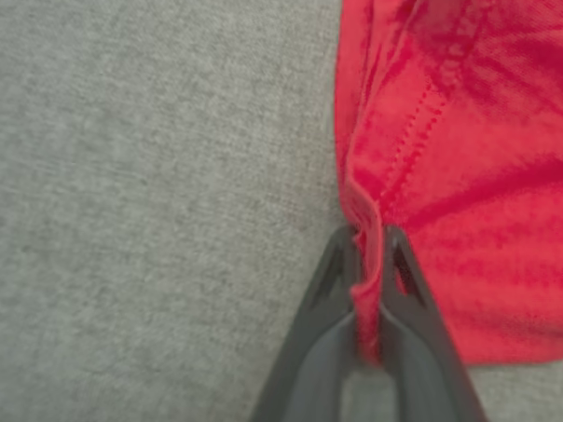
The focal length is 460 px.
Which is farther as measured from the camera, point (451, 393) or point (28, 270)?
point (28, 270)

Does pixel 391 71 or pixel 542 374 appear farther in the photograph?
pixel 391 71

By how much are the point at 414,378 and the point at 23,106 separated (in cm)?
9.9

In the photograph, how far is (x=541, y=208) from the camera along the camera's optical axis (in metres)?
0.106

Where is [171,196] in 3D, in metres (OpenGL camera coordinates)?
(-0.023, 0.003, -0.102)

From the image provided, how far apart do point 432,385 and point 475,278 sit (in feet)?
0.138

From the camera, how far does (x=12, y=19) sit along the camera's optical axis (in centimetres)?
11.7

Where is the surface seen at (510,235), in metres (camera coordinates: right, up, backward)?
(0.055, -0.006, -0.102)

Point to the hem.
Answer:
(368, 267)

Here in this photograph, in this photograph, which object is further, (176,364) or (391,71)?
(391,71)

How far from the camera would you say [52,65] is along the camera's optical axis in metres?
0.112

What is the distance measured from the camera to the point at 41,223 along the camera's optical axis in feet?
0.324

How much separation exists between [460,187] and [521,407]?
5.1 cm

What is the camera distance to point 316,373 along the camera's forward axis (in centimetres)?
6.7

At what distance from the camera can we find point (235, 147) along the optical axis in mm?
107

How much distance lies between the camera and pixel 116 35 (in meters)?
0.117

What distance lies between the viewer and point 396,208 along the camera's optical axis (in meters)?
0.101
